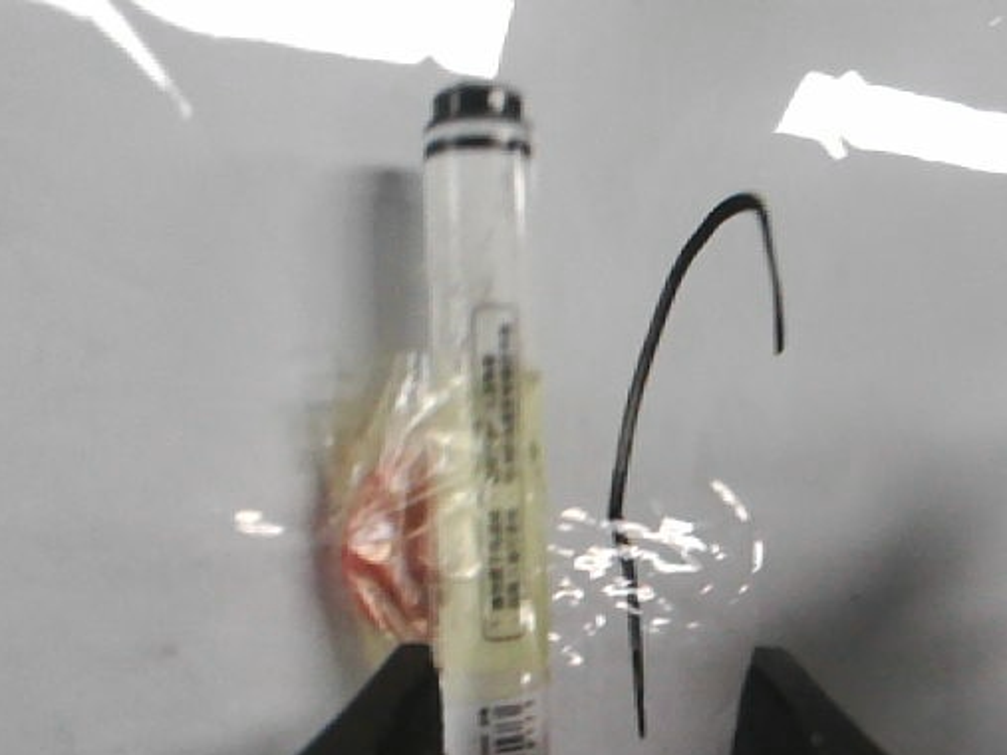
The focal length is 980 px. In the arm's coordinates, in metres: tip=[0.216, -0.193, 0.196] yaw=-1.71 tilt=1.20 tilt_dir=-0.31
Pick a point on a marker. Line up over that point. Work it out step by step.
Marker: at (483, 438)
Where the gripper would land: (561, 751)
Gap right in the image ~ -0.022 m
Gap up in the image ~ 0.022 m
Image right, in the arm's axes = (cos(yaw), sin(yaw)) = (cos(-1.71), sin(-1.71)) = (-0.139, -0.990)
Image up, in the arm's axes = (-sin(yaw), cos(yaw)) = (0.990, -0.139)
Move = gap right * image right + gap up * image up = -0.022 * (-0.139, -0.990) + 0.022 * (0.990, -0.139) = (0.025, 0.019) m
New position = tip + move = (0.216, -0.193) + (0.025, 0.019) = (0.241, -0.174) m
Distance to move = sqrt(0.025**2 + 0.019**2) = 0.031 m
Lined up to begin with (within 0.02 m)? 0.031 >= 0.02, so no
